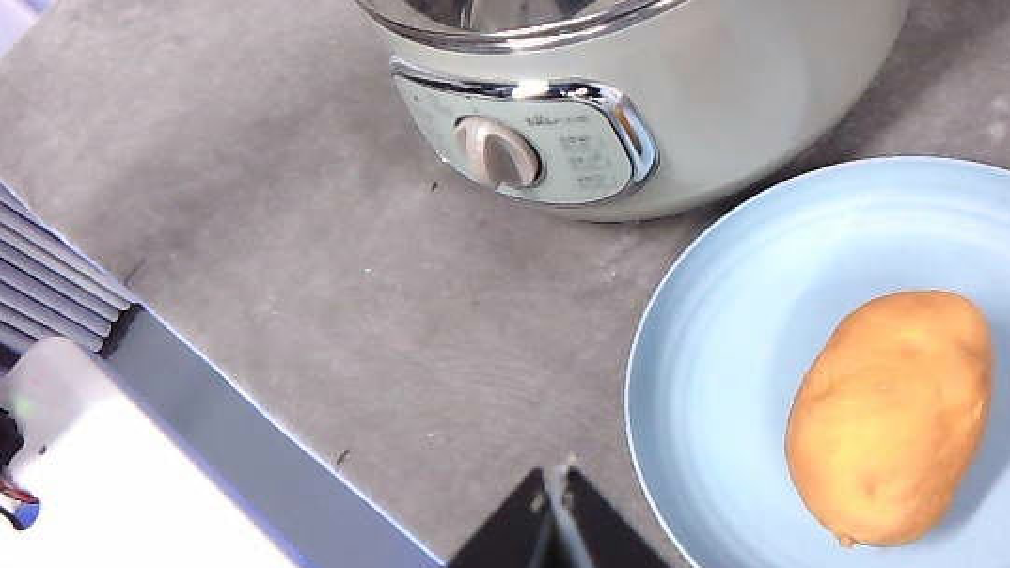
Of the two objects, the knob and the potato, the one with the shorter real length is the knob.
Horizontal move in the image needed to bring the potato to the knob: left.
Vertical direction in the photo, the knob to the potato: down.
